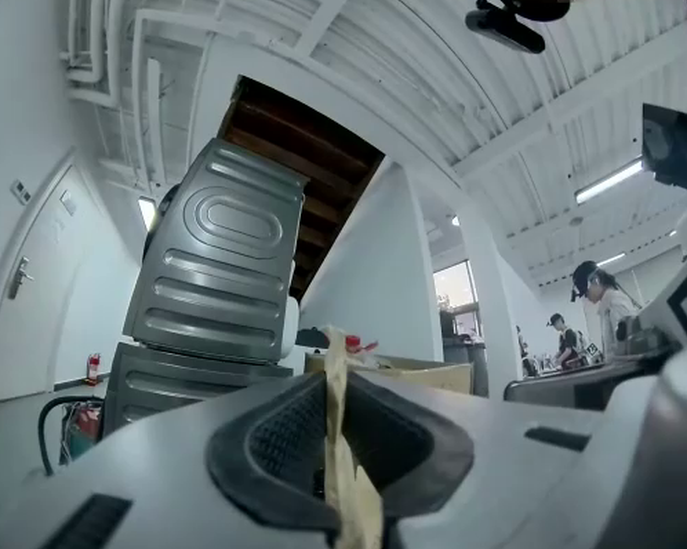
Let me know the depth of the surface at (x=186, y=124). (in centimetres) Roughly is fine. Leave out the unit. 125
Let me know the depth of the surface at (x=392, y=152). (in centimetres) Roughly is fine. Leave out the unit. 149
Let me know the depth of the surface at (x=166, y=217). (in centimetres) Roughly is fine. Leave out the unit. 52
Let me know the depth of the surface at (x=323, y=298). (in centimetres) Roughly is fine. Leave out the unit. 216
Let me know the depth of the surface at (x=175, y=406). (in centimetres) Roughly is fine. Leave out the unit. 40
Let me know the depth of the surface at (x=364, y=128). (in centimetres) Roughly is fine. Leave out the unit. 131
